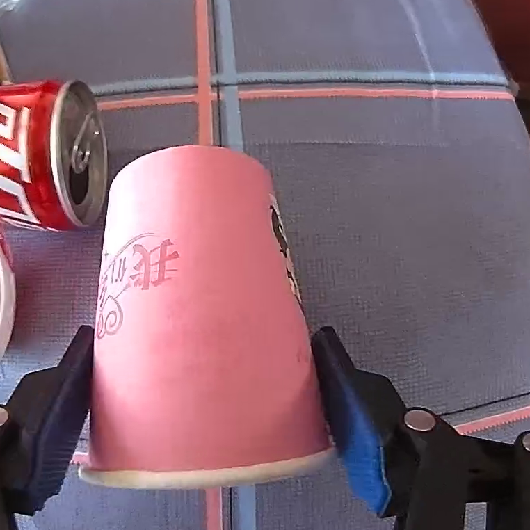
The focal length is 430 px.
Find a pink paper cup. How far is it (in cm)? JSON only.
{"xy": [202, 321], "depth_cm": 9.0}
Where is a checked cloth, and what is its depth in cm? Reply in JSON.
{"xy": [355, 21], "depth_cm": 19.1}
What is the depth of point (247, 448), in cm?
7.8
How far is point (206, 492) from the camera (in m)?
0.132
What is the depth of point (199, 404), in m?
0.082
